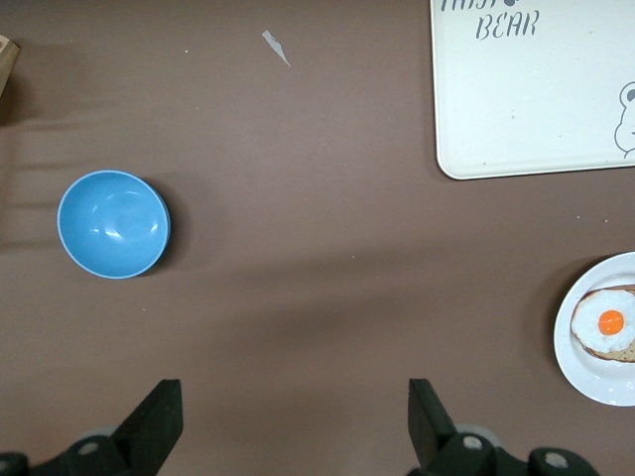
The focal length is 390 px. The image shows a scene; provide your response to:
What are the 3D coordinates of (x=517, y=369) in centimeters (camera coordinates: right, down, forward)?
(29.0, 18.8, 56.3)

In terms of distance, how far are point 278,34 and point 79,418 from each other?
606 mm

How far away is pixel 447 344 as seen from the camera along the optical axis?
0.554 m

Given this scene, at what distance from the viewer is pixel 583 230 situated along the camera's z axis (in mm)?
538

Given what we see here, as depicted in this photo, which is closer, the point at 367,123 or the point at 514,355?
the point at 367,123

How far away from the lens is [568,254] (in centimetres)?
54.2

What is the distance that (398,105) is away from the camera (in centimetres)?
50.7

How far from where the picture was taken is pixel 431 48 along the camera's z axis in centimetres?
49.8

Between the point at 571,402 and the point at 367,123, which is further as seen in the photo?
the point at 571,402

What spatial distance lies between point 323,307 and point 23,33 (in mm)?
524

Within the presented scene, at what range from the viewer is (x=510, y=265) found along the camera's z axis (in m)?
0.541

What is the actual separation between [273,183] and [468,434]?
442mm

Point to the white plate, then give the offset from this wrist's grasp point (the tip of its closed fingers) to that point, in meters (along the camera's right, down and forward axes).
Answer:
(577, 369), offset (0.376, 0.119, 0.378)

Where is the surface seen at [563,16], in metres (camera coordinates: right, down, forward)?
(0.316, -0.295, 0.497)

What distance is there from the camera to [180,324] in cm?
53.9

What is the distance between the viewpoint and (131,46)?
48.7cm

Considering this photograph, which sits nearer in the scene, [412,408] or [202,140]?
[412,408]

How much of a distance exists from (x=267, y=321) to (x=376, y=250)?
183mm
